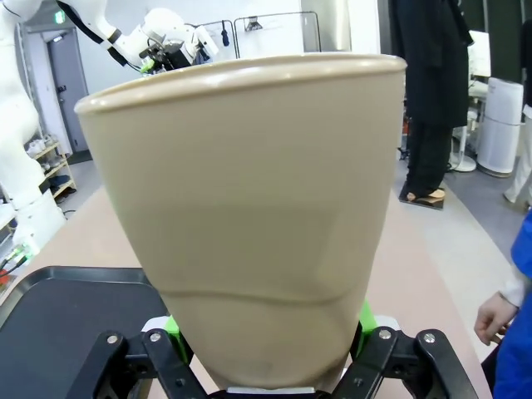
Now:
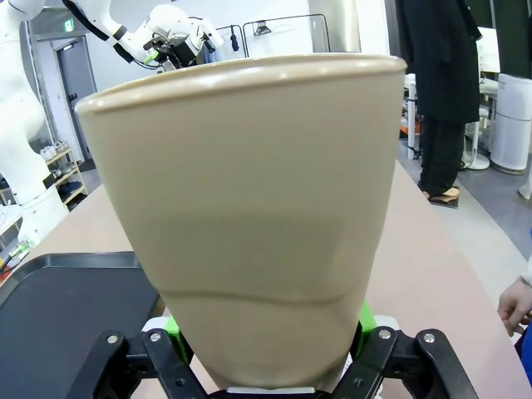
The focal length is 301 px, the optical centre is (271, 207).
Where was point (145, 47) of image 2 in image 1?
[141, 56]
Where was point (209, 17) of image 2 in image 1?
[200, 11]
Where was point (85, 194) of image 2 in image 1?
[73, 188]
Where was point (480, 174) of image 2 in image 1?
[467, 176]
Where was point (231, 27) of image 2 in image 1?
[222, 22]
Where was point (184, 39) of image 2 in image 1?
[179, 46]
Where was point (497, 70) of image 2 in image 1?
[487, 74]
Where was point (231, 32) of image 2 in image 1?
[222, 28]
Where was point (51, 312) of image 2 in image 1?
[60, 327]
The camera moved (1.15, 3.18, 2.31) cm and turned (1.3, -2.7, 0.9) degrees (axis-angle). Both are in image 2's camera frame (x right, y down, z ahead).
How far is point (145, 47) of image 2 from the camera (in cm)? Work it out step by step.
Same point in image 1: (141, 56)
Lens distortion: too large to triangulate
Depth ≈ 52.9 cm
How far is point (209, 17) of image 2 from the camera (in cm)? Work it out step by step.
Same point in image 1: (200, 11)
Lens distortion: too large to triangulate
Depth ≈ 312.6 cm
